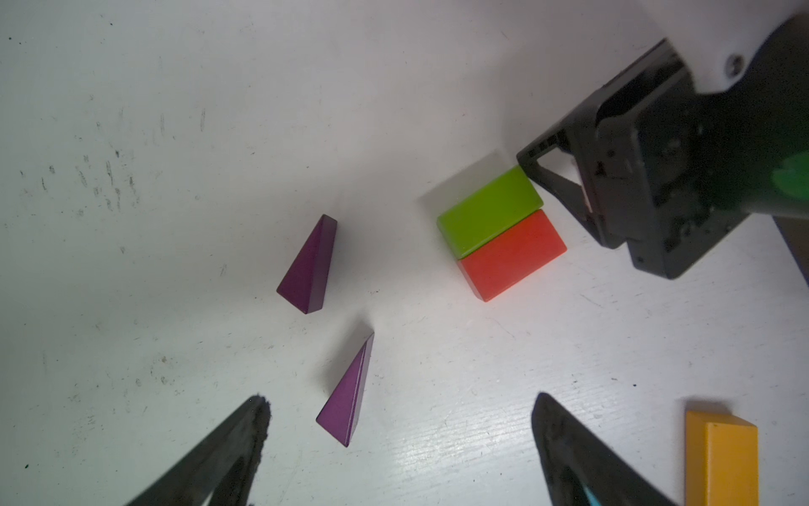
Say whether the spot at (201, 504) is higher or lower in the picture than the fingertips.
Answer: Lower
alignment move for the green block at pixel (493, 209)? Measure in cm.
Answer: Right 5.9 cm; up 2.8 cm
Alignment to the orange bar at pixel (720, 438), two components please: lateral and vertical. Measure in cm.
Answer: Right 19.4 cm; down 8.5 cm
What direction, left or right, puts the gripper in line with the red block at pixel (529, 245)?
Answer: Right
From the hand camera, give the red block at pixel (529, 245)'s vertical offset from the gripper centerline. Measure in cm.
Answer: Up 1.1 cm
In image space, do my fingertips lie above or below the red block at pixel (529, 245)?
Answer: Below
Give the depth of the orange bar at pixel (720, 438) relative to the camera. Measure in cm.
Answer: 17.1 cm
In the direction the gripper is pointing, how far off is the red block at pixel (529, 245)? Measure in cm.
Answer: 9.5 cm
